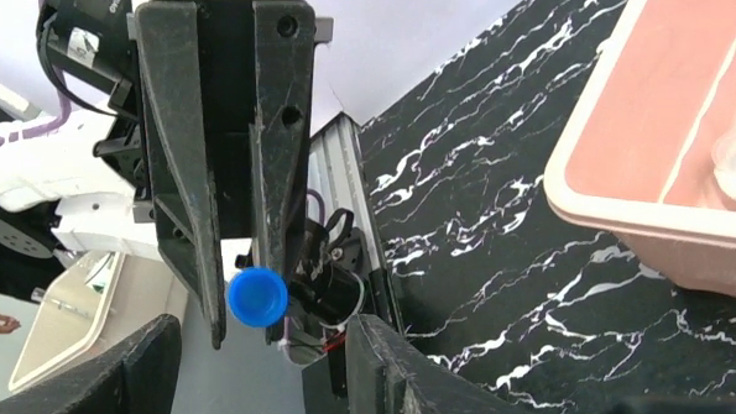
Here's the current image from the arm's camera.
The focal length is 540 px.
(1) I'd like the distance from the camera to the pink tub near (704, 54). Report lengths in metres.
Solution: It's roughly 0.35 metres from the lens.
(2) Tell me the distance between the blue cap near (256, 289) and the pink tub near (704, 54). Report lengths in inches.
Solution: It's about 15 inches.
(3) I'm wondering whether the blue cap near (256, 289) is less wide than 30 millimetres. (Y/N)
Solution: Y.
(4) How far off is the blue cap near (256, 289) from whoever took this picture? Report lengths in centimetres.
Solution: Somewhere near 12 centimetres.
